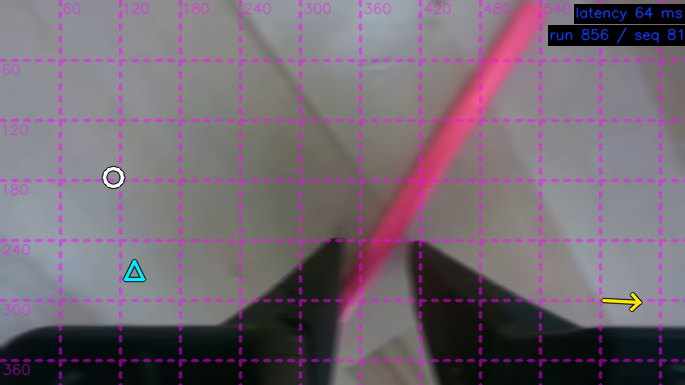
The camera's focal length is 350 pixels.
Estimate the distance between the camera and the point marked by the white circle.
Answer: ~3.9 inches
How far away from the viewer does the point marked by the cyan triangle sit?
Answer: ~4.2 inches
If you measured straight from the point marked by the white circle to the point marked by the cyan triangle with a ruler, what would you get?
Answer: ~1.1 inches
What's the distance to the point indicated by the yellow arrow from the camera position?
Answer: ~4.8 inches
